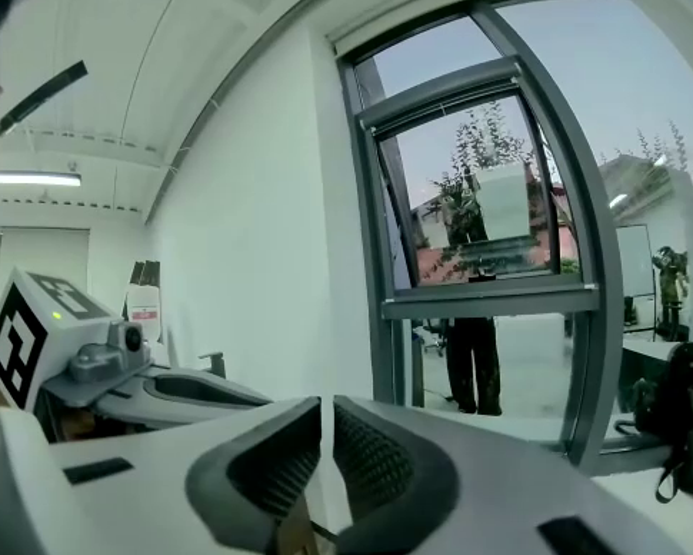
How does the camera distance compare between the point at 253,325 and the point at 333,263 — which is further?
the point at 253,325

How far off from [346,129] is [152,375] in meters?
1.08

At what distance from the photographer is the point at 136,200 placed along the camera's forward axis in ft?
8.30

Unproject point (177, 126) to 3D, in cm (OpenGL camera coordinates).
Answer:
(-155.1, 148.2, -148.2)

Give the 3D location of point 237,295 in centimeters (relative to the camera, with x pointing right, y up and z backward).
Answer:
(-51.3, -8.1, -94.3)

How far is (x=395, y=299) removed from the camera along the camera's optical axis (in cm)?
83.1

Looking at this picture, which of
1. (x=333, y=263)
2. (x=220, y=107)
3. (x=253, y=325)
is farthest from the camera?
(x=220, y=107)

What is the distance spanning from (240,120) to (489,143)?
1.29 metres

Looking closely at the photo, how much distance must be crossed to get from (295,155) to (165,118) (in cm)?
201.4

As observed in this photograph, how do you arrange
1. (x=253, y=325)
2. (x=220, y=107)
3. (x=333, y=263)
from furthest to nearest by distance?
(x=220, y=107), (x=253, y=325), (x=333, y=263)

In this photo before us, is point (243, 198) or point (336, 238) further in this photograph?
point (243, 198)

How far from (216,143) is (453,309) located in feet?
5.72

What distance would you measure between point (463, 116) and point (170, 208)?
2704mm

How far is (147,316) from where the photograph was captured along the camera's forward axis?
1.33m

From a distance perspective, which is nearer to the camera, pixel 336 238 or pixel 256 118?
pixel 336 238

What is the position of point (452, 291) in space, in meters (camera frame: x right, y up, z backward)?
(0.368, -0.044, -0.722)

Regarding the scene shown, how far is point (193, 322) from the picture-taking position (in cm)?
132.6

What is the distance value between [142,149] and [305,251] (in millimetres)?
2741

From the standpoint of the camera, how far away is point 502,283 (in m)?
0.63

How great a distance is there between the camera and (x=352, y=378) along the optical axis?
68.7cm

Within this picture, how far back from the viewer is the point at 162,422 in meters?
0.07

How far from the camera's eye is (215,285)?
110.5 cm

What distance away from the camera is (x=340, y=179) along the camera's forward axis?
30.51 inches
